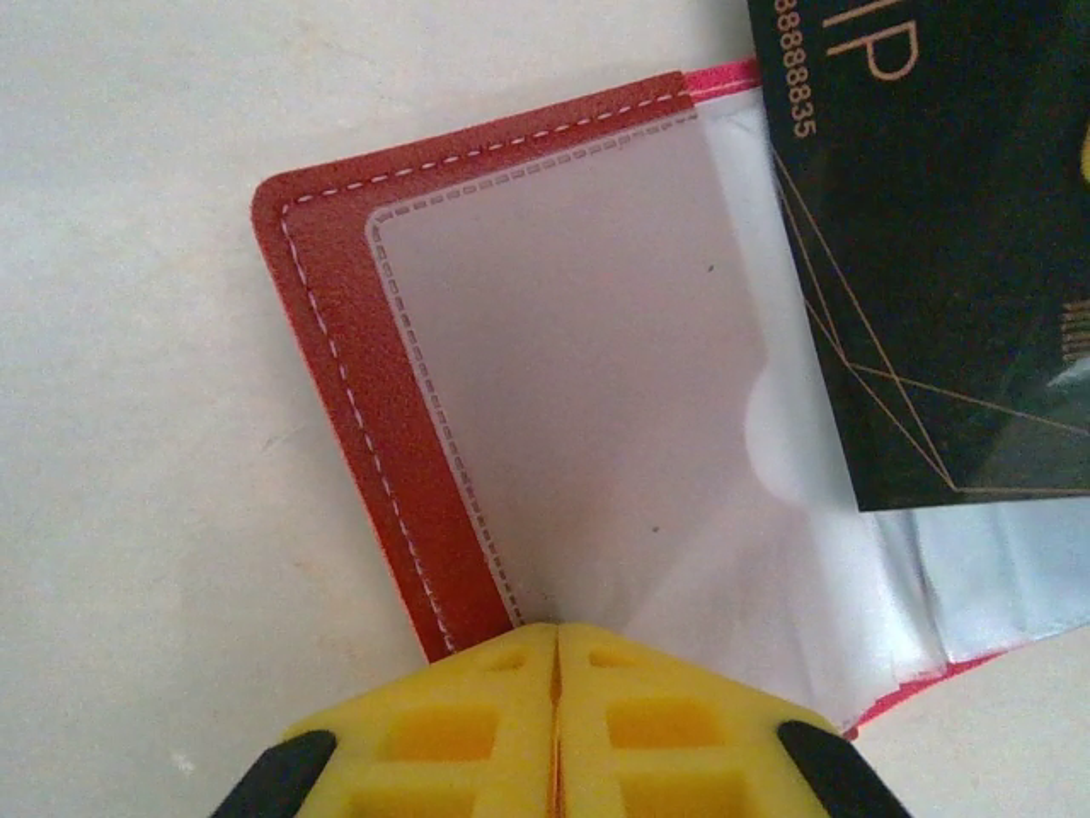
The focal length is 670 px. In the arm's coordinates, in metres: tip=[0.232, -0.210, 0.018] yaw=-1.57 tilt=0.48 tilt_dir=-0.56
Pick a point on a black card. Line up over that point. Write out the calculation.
Black card: pixel (929, 123)
Spot straight below the gripper: (553, 652)
Offset right in the image ≈ 0.046 m
Offset up in the image ≈ 0.070 m
Image right, in the arm's axes = (cos(yaw), sin(yaw)) = (cos(-1.57), sin(-1.57)) = (0.001, -1.000)
Image up, in the arm's axes = (-sin(yaw), cos(yaw)) = (1.000, 0.001)
Move = offset right × image right + offset up × image up = 0.046 × (0.001, -1.000) + 0.070 × (1.000, 0.001) = (0.070, -0.046) m
Goal = tip + move = (0.232, -0.210) + (0.070, -0.046) = (0.302, -0.256) m
Distance to move = √(0.070² + (-0.046)²) = 0.084 m
Lined up before moving (within 0.02 m)? 0.084 ≥ 0.02, so no
